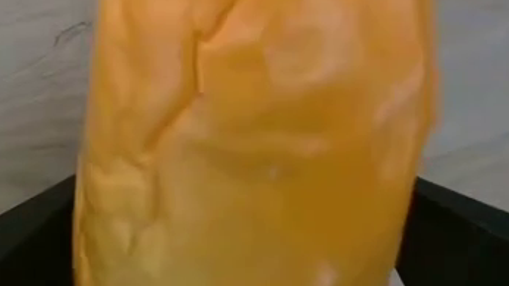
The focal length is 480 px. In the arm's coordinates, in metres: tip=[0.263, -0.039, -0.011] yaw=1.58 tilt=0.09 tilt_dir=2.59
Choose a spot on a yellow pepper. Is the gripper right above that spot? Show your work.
Yellow pepper: pixel (253, 113)
Spot straight below the gripper: (234, 186)
Error right in the picture ~ -0.002 m
Error up in the picture ~ 0.026 m
Picture right, in the arm's axes = (cos(yaw), sin(yaw)) = (cos(1.58), sin(1.58)) = (-0.009, 1.000)
Picture up, in the arm's axes = (-sin(yaw), cos(yaw)) = (-1.000, -0.009)
Move = error right * picture right + error up * picture up = -0.002 * (-0.009, 1.000) + 0.026 * (-1.000, -0.009) = (-0.026, -0.002) m
Goal = tip + move = (0.263, -0.039) + (-0.026, -0.002) = (0.237, -0.041) m
Length of the move = sqrt((-0.026)**2 + (-0.002)**2) = 0.026 m
Lined up (within 0.02 m)? 0.026 >= 0.02, so no
